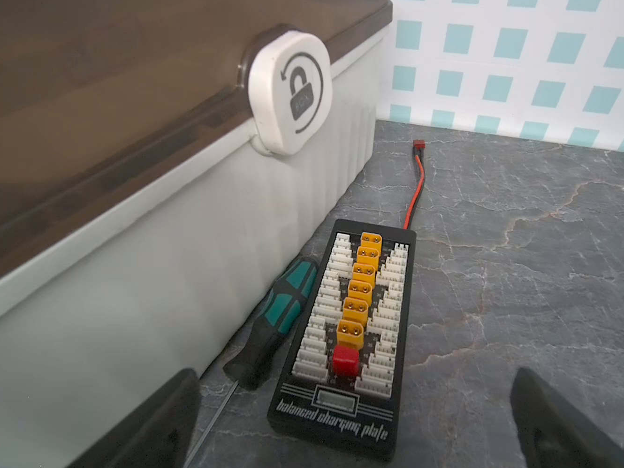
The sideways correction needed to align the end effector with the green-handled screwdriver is 59 mm left.
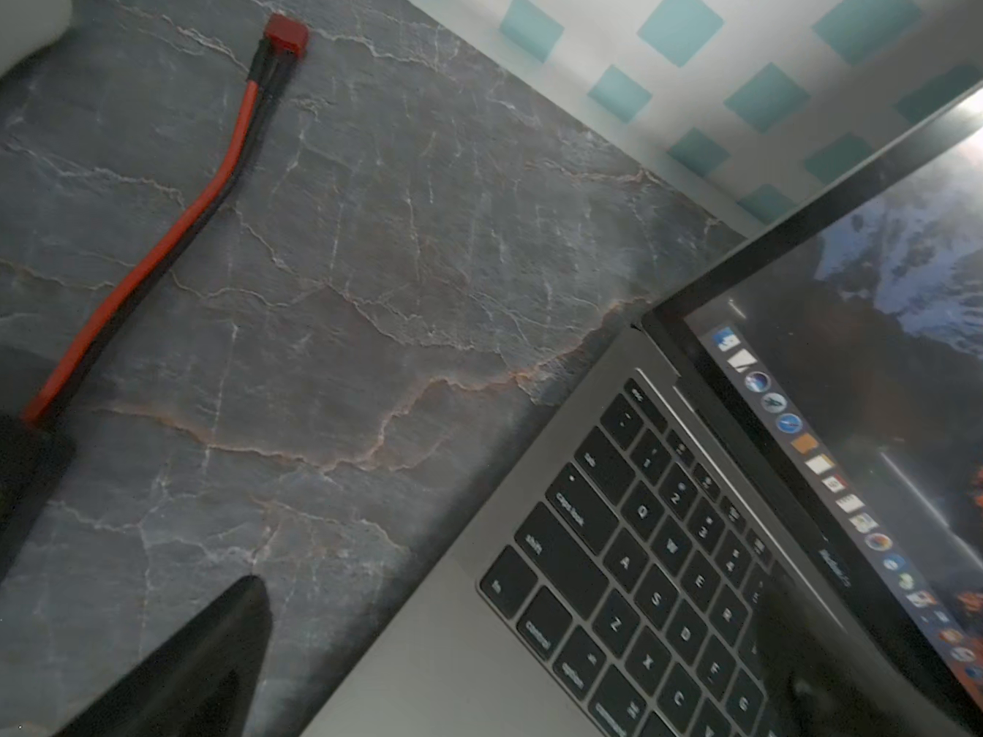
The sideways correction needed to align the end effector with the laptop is 155 mm right.
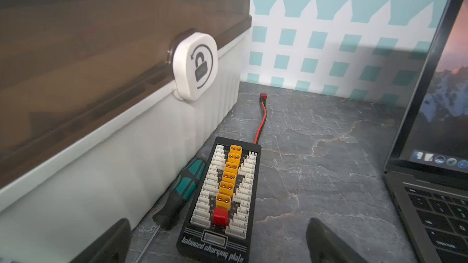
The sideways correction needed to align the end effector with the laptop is 261 mm right.
